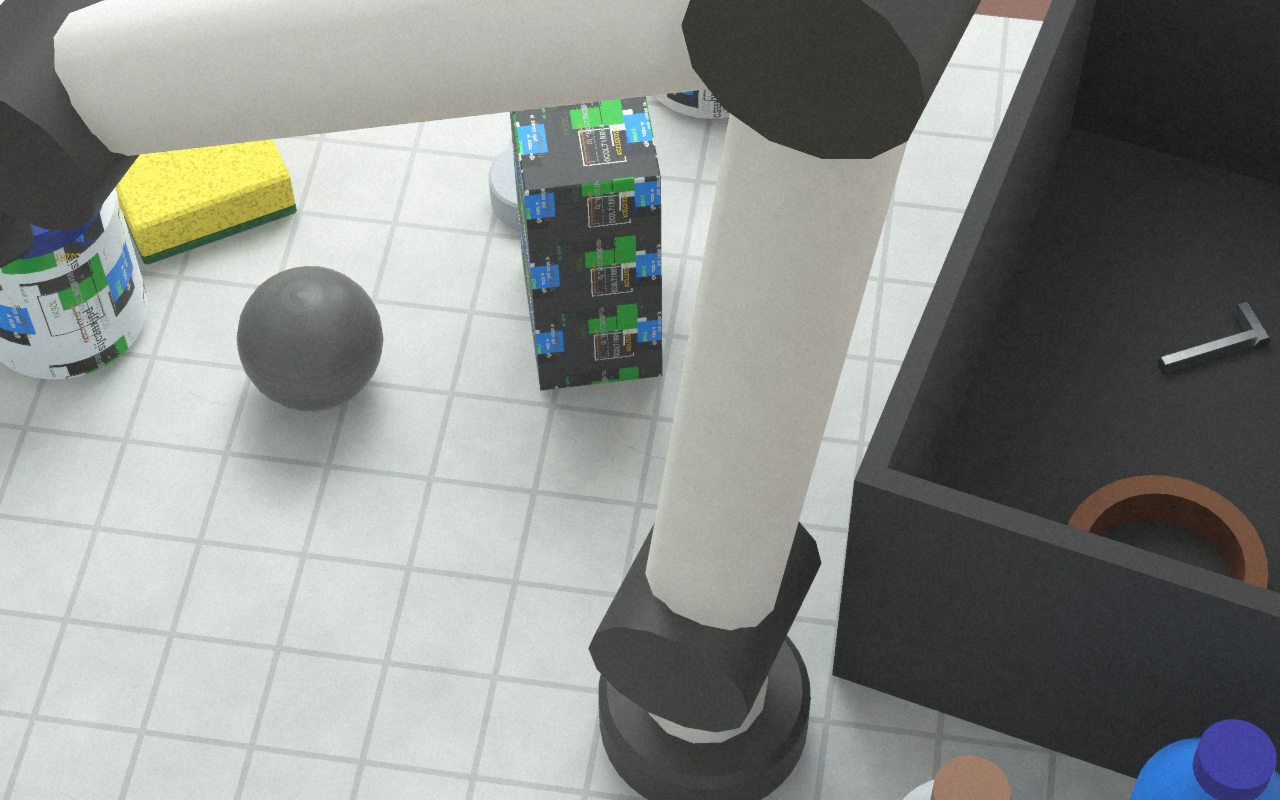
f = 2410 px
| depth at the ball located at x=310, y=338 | 46.2 inches |
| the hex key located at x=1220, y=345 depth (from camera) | 48.5 inches |
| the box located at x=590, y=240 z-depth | 44.9 inches |
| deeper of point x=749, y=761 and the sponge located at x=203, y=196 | The sponge located at x=203, y=196 |
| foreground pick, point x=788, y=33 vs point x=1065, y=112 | Point x=788, y=33 |
